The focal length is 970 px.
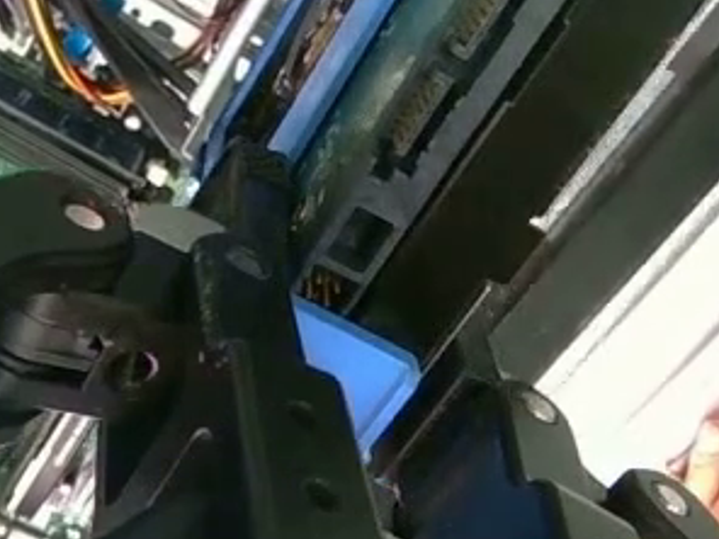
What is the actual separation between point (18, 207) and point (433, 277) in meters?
0.064

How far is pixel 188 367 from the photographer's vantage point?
10.2 cm

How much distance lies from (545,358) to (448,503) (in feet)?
0.387

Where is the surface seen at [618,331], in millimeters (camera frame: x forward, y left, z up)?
(440, -114, -28)

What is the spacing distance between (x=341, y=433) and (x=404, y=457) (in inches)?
1.79

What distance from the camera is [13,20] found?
31.0 centimetres

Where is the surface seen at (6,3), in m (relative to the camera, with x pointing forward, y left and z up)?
(0.299, 0.112, 0.085)

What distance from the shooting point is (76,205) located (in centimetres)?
10.8

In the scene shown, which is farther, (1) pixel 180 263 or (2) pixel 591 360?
(2) pixel 591 360

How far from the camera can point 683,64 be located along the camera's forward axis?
209 millimetres

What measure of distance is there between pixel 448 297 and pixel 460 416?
0.071 feet

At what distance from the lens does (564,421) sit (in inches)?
4.96

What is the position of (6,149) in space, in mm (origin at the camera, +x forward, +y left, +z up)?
(362, 136, 46)

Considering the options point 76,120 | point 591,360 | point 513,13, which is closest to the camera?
point 513,13

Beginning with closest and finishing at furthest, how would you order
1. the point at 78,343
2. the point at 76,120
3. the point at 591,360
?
the point at 78,343 < the point at 76,120 < the point at 591,360

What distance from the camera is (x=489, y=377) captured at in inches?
5.24

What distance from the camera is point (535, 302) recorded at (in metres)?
0.227

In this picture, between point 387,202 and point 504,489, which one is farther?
point 387,202

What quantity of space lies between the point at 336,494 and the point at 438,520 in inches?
1.72

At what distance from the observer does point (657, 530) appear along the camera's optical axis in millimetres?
115

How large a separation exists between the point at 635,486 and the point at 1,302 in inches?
3.05

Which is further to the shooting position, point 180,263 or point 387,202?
point 387,202

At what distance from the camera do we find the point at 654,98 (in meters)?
0.212
